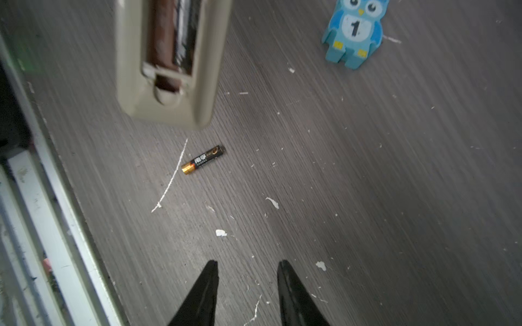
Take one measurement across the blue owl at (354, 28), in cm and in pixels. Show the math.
Actual size ≈ 5.4 cm
Edges: (330, 20), (381, 38)
Apparent size = √((381 - 330)² + (38 - 20)²) = 54 px
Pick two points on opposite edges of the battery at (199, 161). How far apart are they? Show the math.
Actual size ≈ 4.6 cm
Edges: (183, 171), (223, 147)
Apparent size = √((223 - 183)² + (171 - 147)²) = 47 px
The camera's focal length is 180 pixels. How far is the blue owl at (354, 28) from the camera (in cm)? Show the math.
Depth = focal length · actual size / apparent size = 180 · 5.4 / 54 = 18.0 cm
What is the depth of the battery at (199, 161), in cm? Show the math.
Depth = focal length · actual size / apparent size = 180 · 4.6 / 47 = 17.6 cm
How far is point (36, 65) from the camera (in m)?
0.201
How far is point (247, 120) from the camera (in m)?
0.195
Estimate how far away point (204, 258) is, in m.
0.184
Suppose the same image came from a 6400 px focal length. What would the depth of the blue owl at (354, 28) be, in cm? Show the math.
Depth = focal length · actual size / apparent size = 6400 · 5.4 / 54 = 640.0 cm
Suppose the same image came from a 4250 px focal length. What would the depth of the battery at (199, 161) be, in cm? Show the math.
Depth = focal length · actual size / apparent size = 4250 · 4.6 / 47 = 416.0 cm
